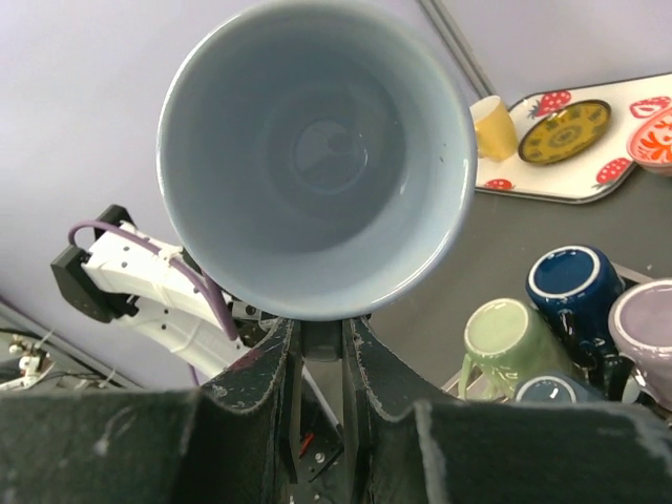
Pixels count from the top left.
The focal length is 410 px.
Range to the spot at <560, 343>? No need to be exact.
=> 17 inches.
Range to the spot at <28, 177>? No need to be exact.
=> 28 inches.
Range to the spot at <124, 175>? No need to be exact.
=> 30 inches.
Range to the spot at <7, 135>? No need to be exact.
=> 27 inches.
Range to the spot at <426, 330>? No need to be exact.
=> 25 inches.
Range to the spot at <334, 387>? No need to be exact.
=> 27 inches.
